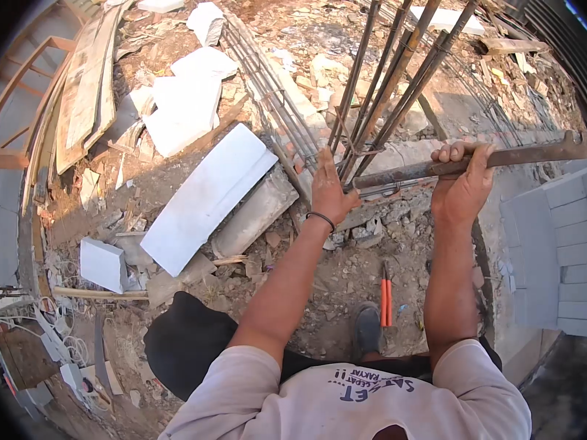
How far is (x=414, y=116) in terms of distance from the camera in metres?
0.763

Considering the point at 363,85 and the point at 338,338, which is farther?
the point at 363,85

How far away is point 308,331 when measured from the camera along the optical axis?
65.6 cm

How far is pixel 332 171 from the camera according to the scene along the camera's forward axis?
1.438 ft

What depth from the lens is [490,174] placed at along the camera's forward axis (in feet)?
0.666

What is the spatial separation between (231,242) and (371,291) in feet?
1.753

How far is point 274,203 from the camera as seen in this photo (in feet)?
2.458

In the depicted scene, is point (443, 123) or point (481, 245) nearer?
point (481, 245)

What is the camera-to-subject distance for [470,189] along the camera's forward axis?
0.673 ft

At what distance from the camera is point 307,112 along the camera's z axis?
69.3cm

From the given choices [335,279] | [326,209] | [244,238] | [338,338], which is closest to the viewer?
[326,209]

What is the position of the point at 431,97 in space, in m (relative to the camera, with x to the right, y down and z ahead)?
(0.628, -0.574, 0.784)

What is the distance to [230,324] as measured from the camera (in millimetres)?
328

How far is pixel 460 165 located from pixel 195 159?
85.0cm

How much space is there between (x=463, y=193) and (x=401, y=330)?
599 mm

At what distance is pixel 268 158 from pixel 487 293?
1.026 meters

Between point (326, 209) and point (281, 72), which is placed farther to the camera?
point (281, 72)

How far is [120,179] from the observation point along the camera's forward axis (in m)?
0.769

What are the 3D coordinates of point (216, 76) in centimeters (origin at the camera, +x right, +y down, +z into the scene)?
(-31.9, -58.6, 74.7)

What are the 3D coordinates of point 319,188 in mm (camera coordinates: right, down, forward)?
(54, -66, 464)

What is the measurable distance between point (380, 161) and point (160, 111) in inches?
30.35

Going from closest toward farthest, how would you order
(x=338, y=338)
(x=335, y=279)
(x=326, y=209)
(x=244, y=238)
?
1. (x=326, y=209)
2. (x=338, y=338)
3. (x=335, y=279)
4. (x=244, y=238)

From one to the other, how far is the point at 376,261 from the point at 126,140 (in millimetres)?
1127
